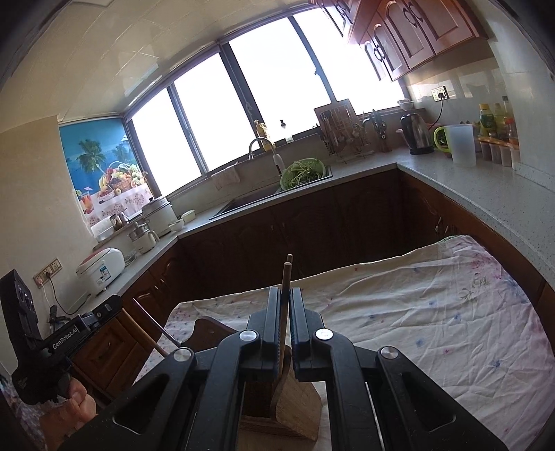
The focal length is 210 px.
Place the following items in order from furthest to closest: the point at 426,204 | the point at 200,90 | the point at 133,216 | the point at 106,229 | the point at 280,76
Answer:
the point at 133,216 → the point at 200,90 → the point at 280,76 → the point at 106,229 → the point at 426,204

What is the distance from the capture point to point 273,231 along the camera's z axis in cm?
122.4

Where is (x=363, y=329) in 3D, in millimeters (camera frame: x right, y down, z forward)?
(131, 147, 303)

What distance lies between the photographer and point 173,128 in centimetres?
173.6

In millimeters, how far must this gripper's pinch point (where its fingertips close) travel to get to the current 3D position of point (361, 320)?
254

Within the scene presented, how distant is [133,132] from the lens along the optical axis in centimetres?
173.8

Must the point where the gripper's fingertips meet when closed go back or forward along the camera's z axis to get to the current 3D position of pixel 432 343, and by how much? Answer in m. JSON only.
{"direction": "forward", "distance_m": 0.089}

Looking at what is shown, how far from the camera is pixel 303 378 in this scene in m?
0.066

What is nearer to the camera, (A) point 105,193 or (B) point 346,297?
(B) point 346,297

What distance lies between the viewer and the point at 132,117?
1.690 metres

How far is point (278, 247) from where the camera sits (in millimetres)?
1266

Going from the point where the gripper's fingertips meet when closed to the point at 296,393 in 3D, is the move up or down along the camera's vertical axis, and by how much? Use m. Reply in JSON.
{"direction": "down", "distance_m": 0.104}

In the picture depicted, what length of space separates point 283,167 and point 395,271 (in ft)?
4.088

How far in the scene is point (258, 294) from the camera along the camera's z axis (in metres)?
0.473

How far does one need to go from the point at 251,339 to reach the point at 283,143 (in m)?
1.659

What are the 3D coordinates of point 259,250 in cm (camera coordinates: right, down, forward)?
(-13.5, 7.4, 129.7)

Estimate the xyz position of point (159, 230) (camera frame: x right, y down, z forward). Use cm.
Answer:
(-99.7, -6.4, 152.8)

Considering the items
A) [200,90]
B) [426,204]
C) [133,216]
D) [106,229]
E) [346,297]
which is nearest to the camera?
[346,297]

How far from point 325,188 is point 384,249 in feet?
1.637

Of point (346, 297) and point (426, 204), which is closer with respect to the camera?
point (346, 297)

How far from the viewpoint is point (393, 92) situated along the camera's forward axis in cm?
127.1

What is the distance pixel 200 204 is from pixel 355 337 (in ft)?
6.009

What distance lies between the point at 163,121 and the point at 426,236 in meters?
2.387

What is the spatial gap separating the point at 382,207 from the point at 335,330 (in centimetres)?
89.3

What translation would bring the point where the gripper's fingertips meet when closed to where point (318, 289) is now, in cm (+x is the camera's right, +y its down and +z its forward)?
(7.2, 6.5, 28.6)

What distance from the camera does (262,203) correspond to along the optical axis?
3.785 feet
